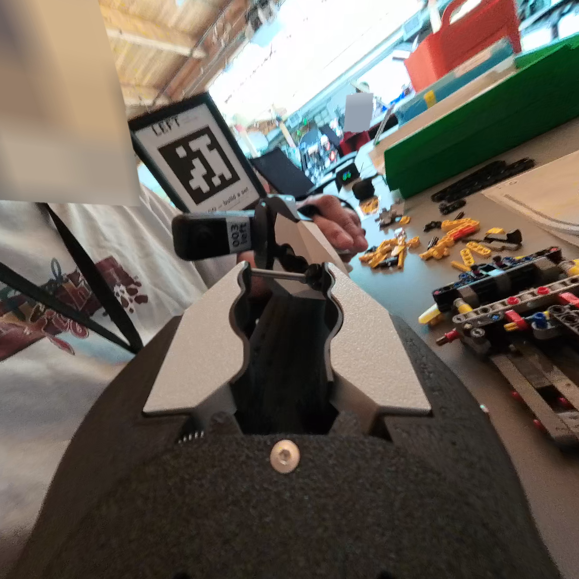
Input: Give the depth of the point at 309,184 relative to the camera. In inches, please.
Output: 64.6 inches.
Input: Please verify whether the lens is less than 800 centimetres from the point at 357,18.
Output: Yes.
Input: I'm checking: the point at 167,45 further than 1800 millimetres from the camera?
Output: Yes.
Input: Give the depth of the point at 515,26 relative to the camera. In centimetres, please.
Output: 91.4 centimetres.
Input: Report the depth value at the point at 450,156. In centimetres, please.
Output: 42.1 centimetres.
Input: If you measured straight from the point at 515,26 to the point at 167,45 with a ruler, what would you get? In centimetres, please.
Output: 457.8 centimetres.
